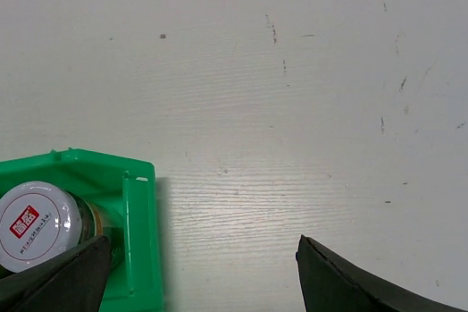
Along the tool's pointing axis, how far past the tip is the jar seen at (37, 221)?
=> 5.2 cm
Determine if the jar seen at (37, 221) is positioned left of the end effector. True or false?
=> true
